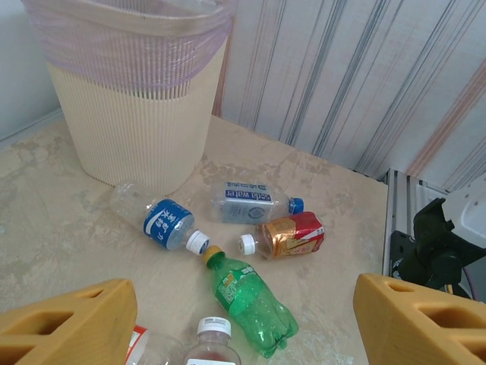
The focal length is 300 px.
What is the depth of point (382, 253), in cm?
52.1
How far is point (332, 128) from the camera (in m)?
0.721
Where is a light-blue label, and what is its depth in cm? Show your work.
Pixel: (165, 213)
Endpoints: (151, 237), (177, 204)
Apparent span = √((177 - 151)² + (237 - 204)²) = 42 px
Actual span ≈ 6.0 cm
Distance from the camera = focal length × actual span / apparent span = 300 × 6.0 / 42 = 42.9 cm
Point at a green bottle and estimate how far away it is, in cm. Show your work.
Pixel: (244, 294)
Endpoints: (210, 246), (284, 347)
Apparent span = √((284 - 210)² + (347 - 246)²) = 125 px
Actual span ≈ 16.2 cm
Distance from the camera = focal length × actual span / apparent span = 300 × 16.2 / 125 = 38.9 cm
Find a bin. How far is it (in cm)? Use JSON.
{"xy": [134, 65], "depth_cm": 34.8}
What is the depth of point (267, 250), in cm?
44.3
